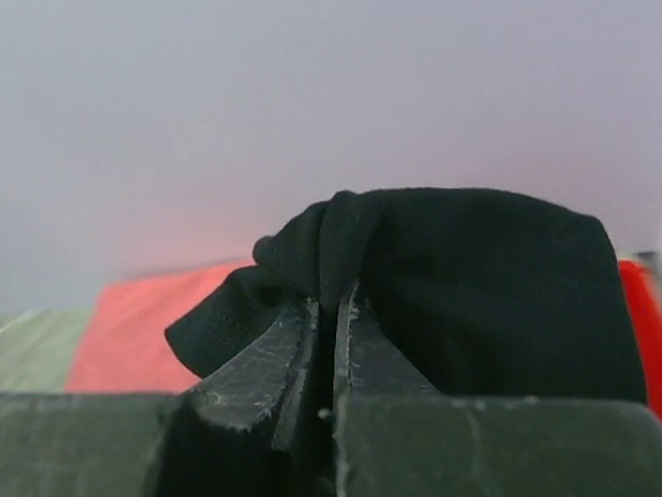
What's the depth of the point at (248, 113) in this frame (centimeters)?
62.0 centimeters

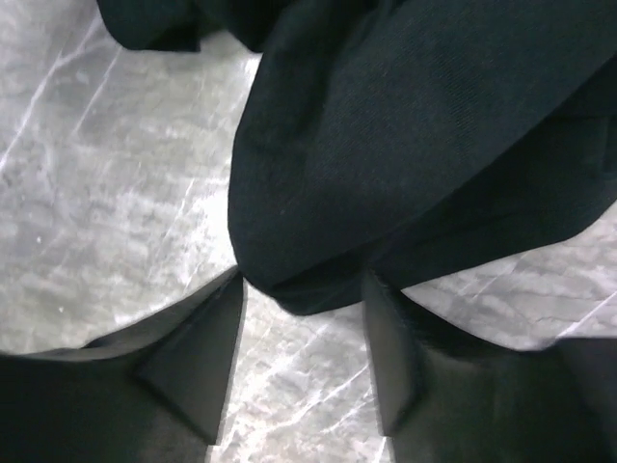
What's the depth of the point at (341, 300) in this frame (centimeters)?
18.7 centimeters

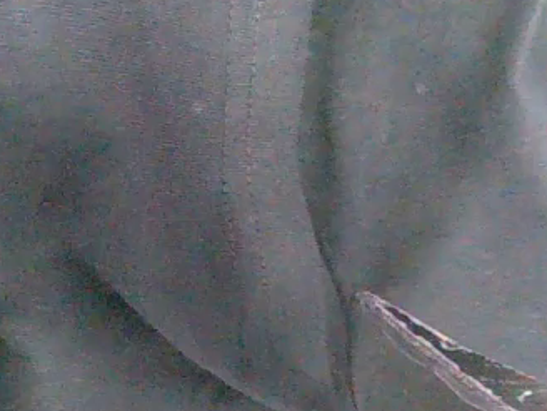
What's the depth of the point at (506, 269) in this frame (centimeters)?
16.4 centimeters

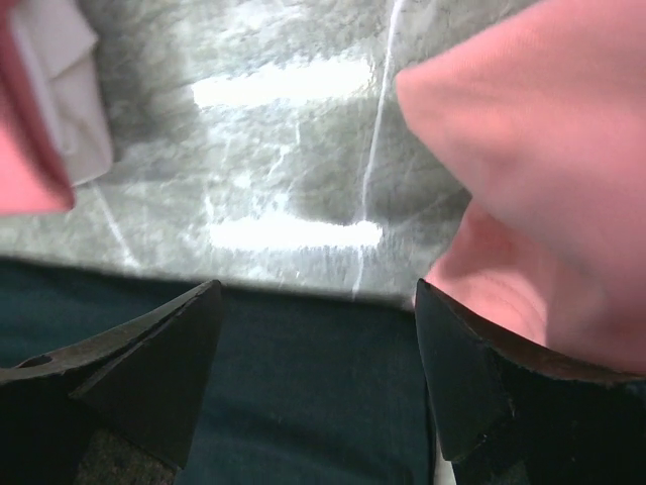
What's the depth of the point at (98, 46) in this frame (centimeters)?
16.9 centimeters

